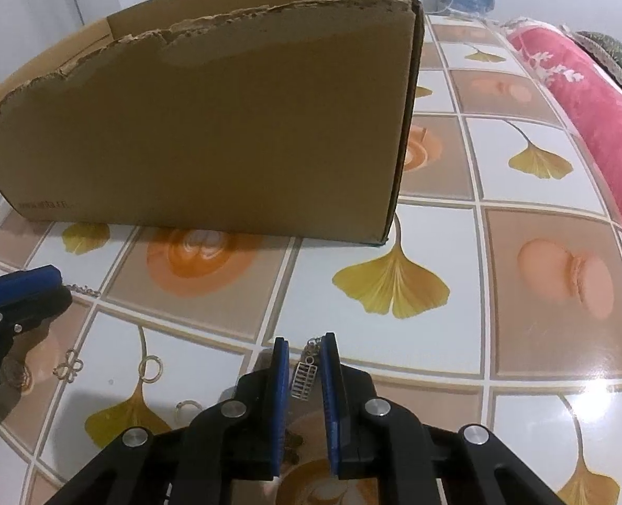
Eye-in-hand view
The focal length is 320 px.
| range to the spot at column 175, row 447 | 6.5 cm. |
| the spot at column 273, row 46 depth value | 8.9 cm. |
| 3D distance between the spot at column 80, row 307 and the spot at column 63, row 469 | 9.4 cm. |
